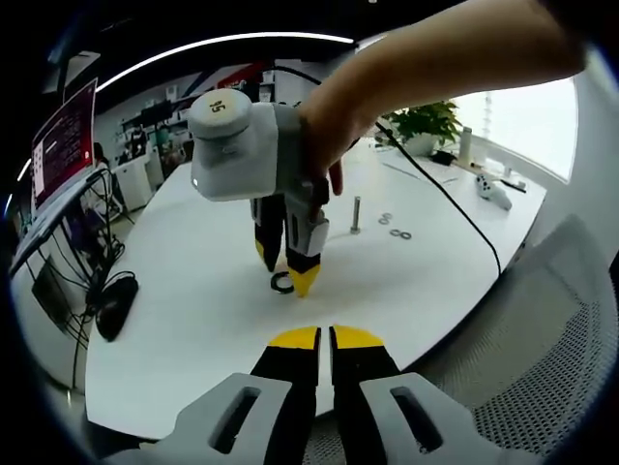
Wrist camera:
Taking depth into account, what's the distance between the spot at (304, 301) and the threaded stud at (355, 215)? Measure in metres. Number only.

0.159

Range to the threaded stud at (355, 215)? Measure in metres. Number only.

0.316

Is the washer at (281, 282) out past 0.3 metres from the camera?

No

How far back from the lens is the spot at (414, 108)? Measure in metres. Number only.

0.769

